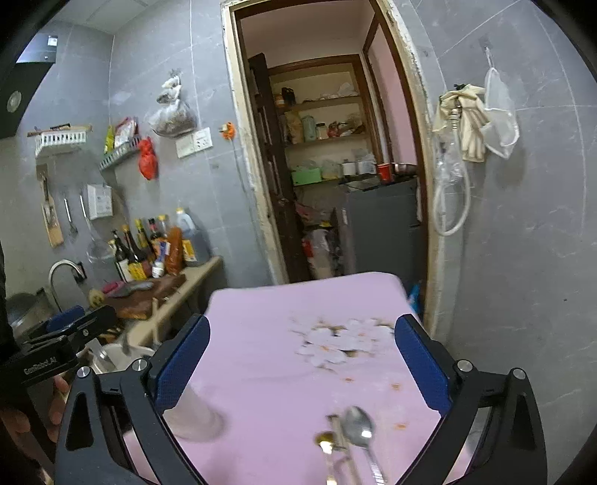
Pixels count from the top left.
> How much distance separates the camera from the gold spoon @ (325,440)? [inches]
8.4 inches
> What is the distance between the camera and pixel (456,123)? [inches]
21.1 inches
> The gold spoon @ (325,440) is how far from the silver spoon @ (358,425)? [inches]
1.8 inches
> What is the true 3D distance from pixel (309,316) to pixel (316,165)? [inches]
71.8 inches
